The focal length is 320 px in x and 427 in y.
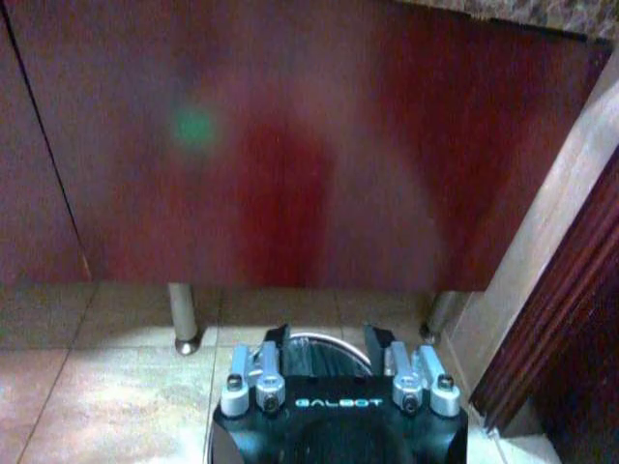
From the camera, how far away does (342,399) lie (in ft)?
0.40

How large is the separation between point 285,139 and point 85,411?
1.783 ft

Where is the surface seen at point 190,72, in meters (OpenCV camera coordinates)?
(-0.151, -0.155, 0.387)

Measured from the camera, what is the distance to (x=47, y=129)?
0.40 m

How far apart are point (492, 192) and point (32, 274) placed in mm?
765

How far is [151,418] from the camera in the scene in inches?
23.54

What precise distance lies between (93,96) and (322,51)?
28.8cm

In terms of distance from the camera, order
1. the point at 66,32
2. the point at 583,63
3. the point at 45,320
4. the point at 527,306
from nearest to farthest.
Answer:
1. the point at 66,32
2. the point at 583,63
3. the point at 527,306
4. the point at 45,320

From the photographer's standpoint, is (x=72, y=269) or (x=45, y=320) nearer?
(x=72, y=269)

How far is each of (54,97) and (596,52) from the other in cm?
70.9

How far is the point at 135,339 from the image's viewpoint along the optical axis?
0.69m

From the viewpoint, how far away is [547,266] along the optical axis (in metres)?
0.51

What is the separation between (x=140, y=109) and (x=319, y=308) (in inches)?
21.21

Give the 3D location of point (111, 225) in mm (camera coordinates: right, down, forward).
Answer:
(-308, -15, 479)

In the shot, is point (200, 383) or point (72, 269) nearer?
point (72, 269)

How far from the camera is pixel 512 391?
0.60 meters

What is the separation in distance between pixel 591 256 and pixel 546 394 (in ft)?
0.79

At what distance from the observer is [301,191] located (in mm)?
488

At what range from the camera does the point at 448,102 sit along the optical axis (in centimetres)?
44.3

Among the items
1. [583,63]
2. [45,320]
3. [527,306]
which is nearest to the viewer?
[583,63]

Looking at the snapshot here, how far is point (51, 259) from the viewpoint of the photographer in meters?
0.50

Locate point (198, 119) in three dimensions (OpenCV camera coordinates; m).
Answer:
(-0.151, -0.119, 0.416)

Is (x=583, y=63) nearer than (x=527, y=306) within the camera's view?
Yes
